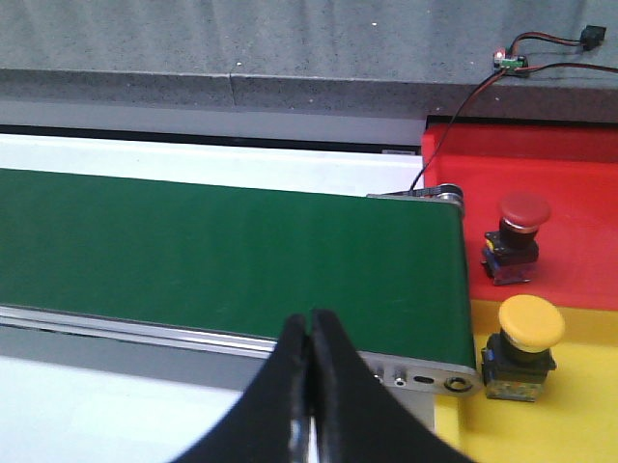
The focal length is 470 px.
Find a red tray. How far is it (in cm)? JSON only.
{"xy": [567, 164], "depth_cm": 52.8}
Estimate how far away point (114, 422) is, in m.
0.34
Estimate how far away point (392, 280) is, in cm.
33.1
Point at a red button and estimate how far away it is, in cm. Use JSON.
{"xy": [524, 209], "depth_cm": 36.6}
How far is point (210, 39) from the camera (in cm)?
61.4
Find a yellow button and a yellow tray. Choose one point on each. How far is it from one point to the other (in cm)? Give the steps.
Yellow button: pixel (531, 320), depth ≈ 29.0 cm
Yellow tray: pixel (570, 424), depth ≈ 31.7 cm
Offset across the image ≈ 8.4 cm
Depth offset = 31.7 - 29.0 = 2.7 cm
Distance = sqrt(offset across the image^2 + depth offset^2) = sqrt(8.4^2 + 2.7^2) = 8.8 cm
